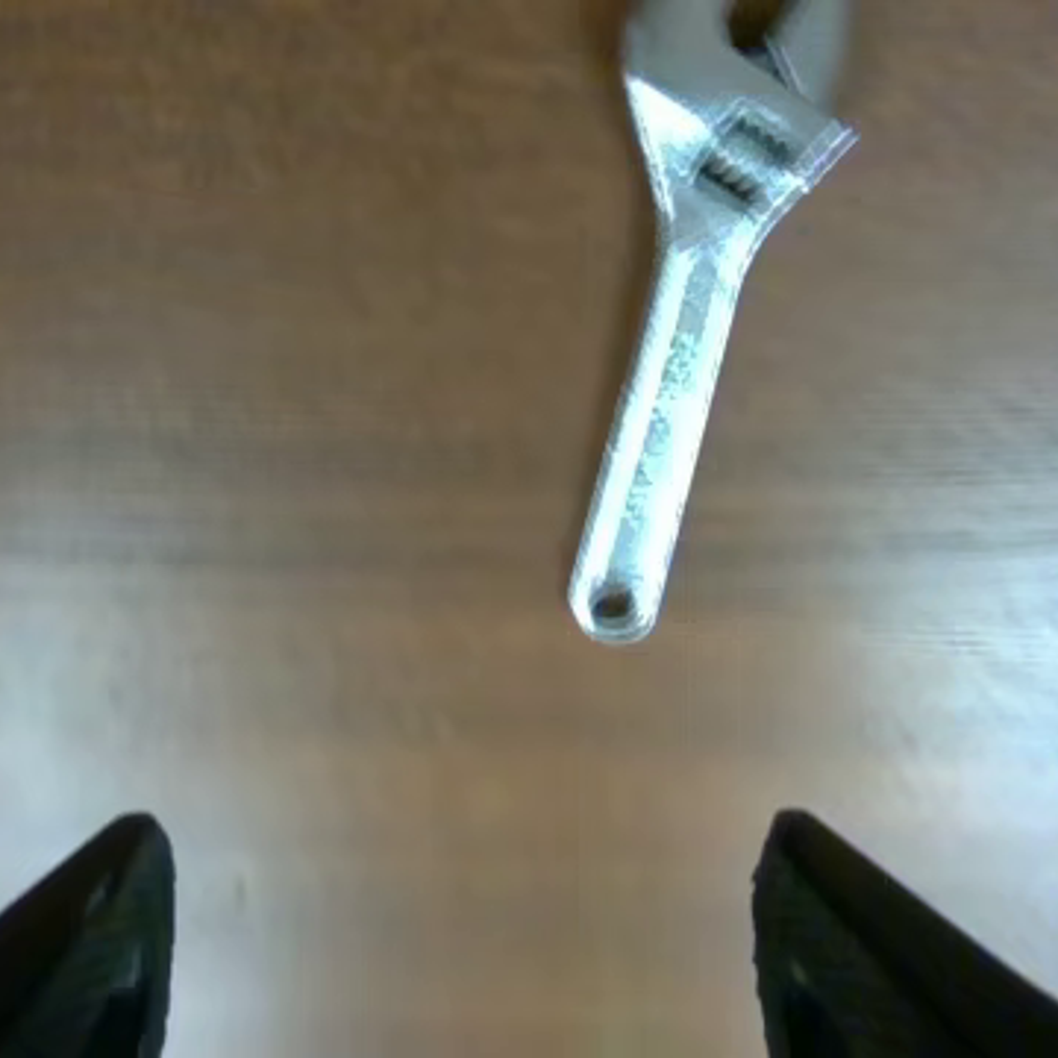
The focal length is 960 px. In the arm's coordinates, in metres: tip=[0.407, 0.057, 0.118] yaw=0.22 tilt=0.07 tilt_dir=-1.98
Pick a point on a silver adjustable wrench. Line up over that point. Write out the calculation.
Silver adjustable wrench: pixel (742, 136)
Where the gripper would land: (510, 395)
Error right in the image ≈ 0.041 m
Error up in the image ≈ 0.054 m
Image right, in the arm's axes = (cos(yaw), sin(yaw)) = (cos(0.22), sin(0.22)) = (0.976, 0.218)
Image up, in the arm's axes = (-sin(yaw), cos(yaw)) = (-0.218, 0.976)
Move = error right × image right + error up × image up = 0.041 × (0.976, 0.218) + 0.054 × (-0.218, 0.976) = (0.028, 0.062) m
Goal = tip + move = (0.407, 0.057) + (0.028, 0.062) = (0.435, 0.119) m
Length of the move = √(0.028² + 0.062²) = 0.068 m
Lined up before the move (within 0.02 m)? 0.068 ≥ 0.02, so no
